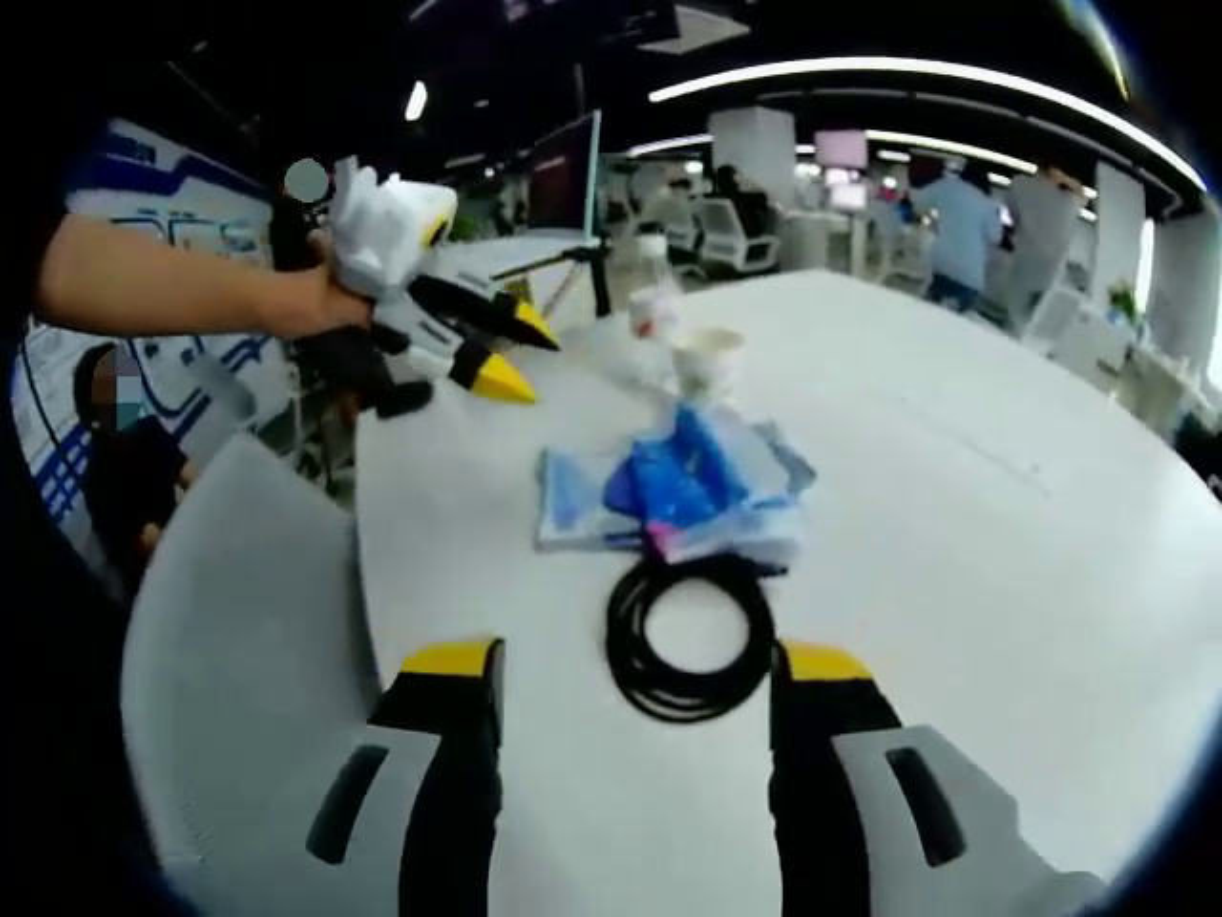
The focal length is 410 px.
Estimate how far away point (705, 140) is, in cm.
424.0
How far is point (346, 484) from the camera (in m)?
1.354
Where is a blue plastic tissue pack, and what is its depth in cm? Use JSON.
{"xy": [707, 486], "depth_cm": 27.6}
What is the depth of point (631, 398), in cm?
46.2
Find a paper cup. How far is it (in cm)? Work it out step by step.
Location: (697, 371)
Endpoints: (674, 365), (741, 365)
Size in pixels = 741 - 674 = 67 px
Physical size: about 6.4 cm
Depth = focal length * physical size / size in pixels = 410 * 6.4 / 67 = 39.2 cm
